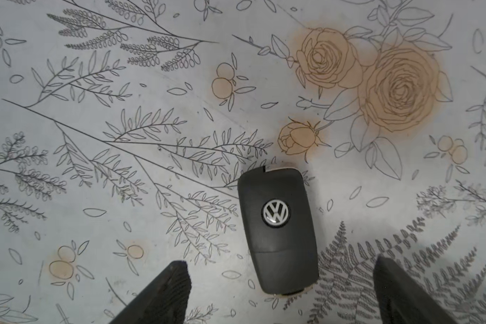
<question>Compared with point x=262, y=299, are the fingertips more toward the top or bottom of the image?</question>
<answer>top</answer>
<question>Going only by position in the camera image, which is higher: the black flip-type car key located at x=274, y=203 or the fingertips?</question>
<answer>the black flip-type car key located at x=274, y=203</answer>
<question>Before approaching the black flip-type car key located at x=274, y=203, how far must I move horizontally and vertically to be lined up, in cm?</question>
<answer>0.1 cm left; 0.9 cm up</answer>
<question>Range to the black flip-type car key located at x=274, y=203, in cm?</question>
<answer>11.3 cm</answer>
